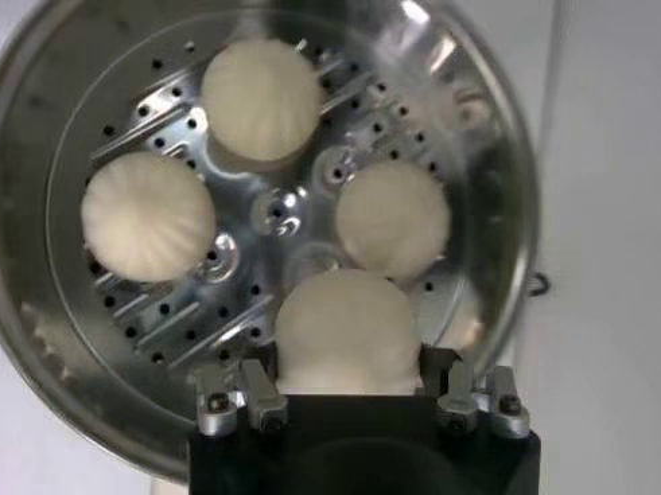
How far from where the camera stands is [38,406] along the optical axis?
1.274 feet

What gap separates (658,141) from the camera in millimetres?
539

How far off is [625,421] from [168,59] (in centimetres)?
58.2

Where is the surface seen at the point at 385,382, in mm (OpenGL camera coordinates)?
(26, -64, -209)

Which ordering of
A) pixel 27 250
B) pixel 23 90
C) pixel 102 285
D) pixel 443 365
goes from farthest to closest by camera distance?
pixel 102 285 > pixel 27 250 > pixel 23 90 > pixel 443 365

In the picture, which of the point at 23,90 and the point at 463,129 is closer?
the point at 23,90

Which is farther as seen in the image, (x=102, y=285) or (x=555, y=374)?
(x=555, y=374)

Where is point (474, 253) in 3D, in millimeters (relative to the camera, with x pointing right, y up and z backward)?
(99, -4, -305)

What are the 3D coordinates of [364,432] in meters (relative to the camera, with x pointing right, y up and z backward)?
(0.011, -0.062, -0.146)

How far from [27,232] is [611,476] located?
0.601 m

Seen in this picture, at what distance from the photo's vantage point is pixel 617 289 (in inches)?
20.01

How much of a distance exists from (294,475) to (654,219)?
0.577 metres

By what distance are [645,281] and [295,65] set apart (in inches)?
19.17

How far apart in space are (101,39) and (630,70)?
0.587m

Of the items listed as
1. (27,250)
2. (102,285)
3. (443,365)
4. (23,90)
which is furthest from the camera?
(102,285)

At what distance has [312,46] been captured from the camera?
0.311 m

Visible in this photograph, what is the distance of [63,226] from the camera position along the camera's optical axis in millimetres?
270

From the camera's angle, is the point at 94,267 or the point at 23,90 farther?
the point at 94,267

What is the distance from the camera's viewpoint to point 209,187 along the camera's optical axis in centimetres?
29.3

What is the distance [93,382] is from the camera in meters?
0.242

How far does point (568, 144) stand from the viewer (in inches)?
20.18

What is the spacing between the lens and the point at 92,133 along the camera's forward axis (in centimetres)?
28.0

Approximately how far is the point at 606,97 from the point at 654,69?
8.7 centimetres
